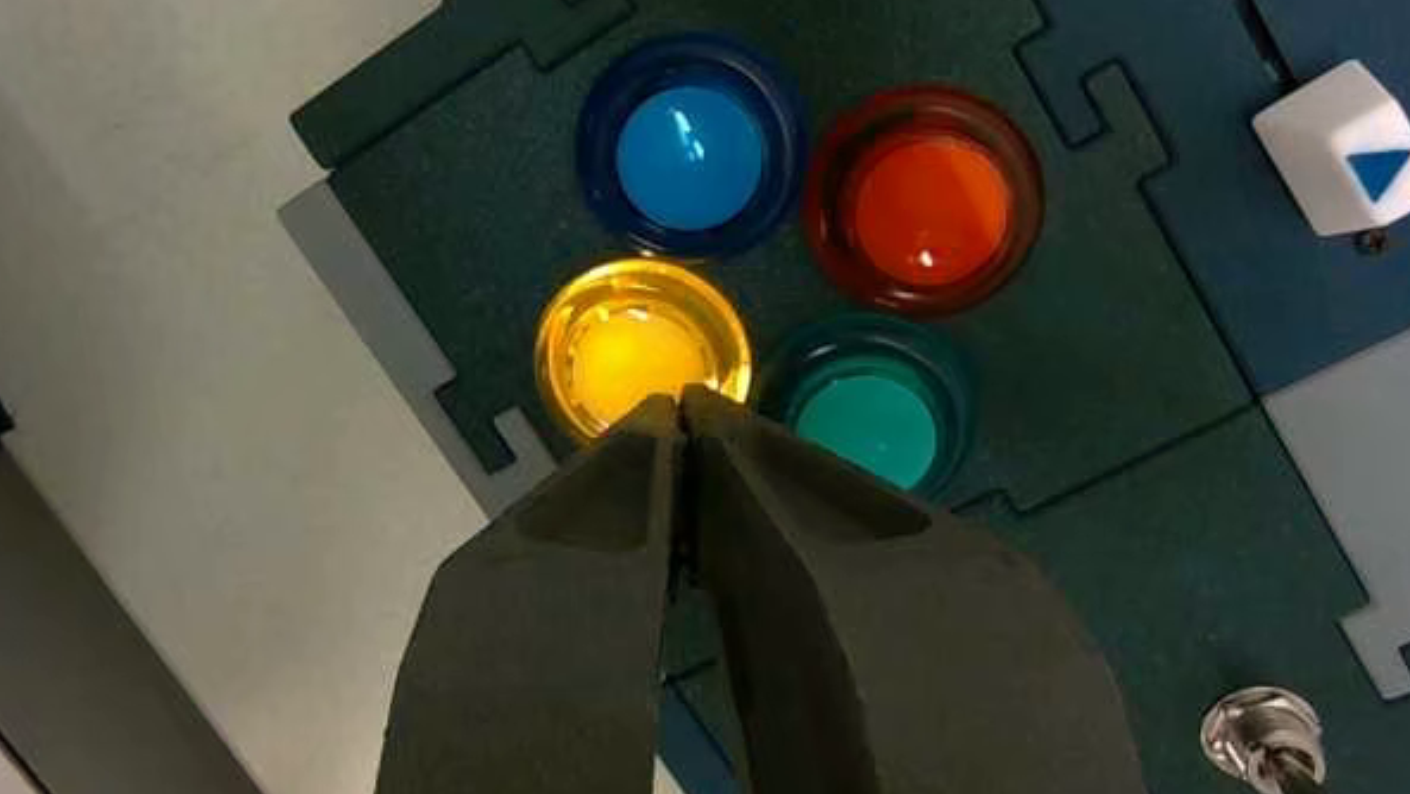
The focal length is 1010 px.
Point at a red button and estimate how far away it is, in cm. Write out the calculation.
Location: (923, 200)
Endpoints: (811, 167), (1040, 232)
Apparent span = √((1040 − 811)² + (232 − 167)²) = 238 px
True span ≈ 3.3 cm
Depth = focal length × true span / apparent span = 1010 × 3.3 / 238 = 14.0 cm
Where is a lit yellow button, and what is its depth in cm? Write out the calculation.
Location: (638, 343)
Endpoints: (536, 371), (738, 315)
Apparent span = √((738 − 536)² + (371 − 315)²) = 210 px
True span ≈ 3.2 cm
Depth = focal length × true span / apparent span = 1010 × 3.2 / 210 = 15.4 cm
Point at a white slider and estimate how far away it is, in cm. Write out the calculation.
Location: (1351, 146)
Endpoints: (1308, 84), (1388, 224)
Apparent span = √((1388 − 1308)² + (224 − 84)²) = 161 px
True span ≈ 2.0 cm
Depth = focal length × true span / apparent span = 1010 × 2.0 / 161 = 12.5 cm
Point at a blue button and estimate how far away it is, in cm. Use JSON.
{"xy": [688, 146], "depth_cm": 13.8}
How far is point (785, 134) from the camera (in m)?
0.140
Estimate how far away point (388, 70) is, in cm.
15.0
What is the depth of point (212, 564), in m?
0.282
